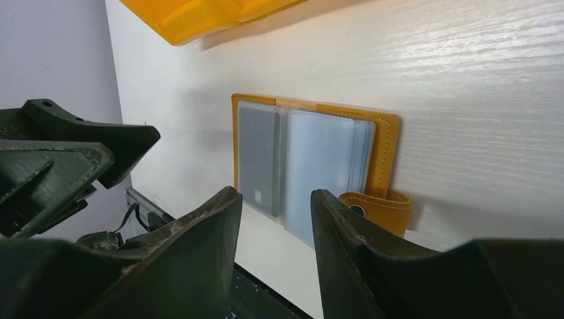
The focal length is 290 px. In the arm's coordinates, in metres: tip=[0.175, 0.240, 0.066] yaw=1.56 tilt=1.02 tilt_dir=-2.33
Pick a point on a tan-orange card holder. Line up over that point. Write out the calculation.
Tan-orange card holder: at (386, 204)
Where the gripper would land: (337, 175)
Error right in the picture ≈ 0.036 m
Error up in the picture ≈ -0.008 m
Picture right, in the arm's axes = (cos(yaw), sin(yaw)) = (cos(1.56), sin(1.56)) = (0.011, 1.000)
Picture up, in the arm's axes = (-sin(yaw), cos(yaw)) = (-1.000, 0.011)
Move = error right · picture right + error up · picture up = 0.036 · (0.011, 1.000) + (-0.008) · (-1.000, 0.011) = (0.008, 0.036) m
Goal = tip + move = (0.175, 0.240) + (0.008, 0.036) = (0.183, 0.276) m
Length of the move = √(0.008² + 0.036²) = 0.037 m
Lined up before moving (within 0.02 m)? 0.037 ≥ 0.02, so no
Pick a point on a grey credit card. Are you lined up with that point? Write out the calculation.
Grey credit card: at (259, 115)
Where the gripper would land: (337, 175)
Error right in the picture ≈ -0.081 m
Error up in the picture ≈ 0.029 m
Picture right, in the arm's axes = (cos(yaw), sin(yaw)) = (cos(1.56), sin(1.56)) = (0.011, 1.000)
Picture up, in the arm's axes = (-sin(yaw), cos(yaw)) = (-1.000, 0.011)
Move = error right · picture right + error up · picture up = -0.081 · (0.011, 1.000) + 0.029 · (-1.000, 0.011) = (-0.030, -0.081) m
Goal = tip + move = (0.175, 0.240) + (-0.030, -0.081) = (0.145, 0.159) m
Length of the move = √((-0.030)² + (-0.081)²) = 0.086 m
Lined up (within 0.02 m)? 0.086 ≥ 0.02, so no
